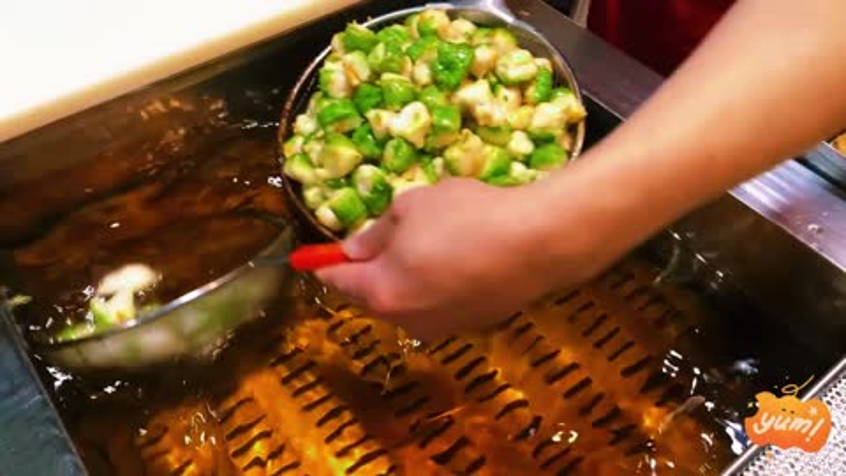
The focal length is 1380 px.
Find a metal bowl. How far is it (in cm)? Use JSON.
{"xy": [180, 321], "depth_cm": 104.1}
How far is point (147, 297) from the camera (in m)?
1.134
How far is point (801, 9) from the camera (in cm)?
90.6
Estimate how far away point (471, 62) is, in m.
1.143
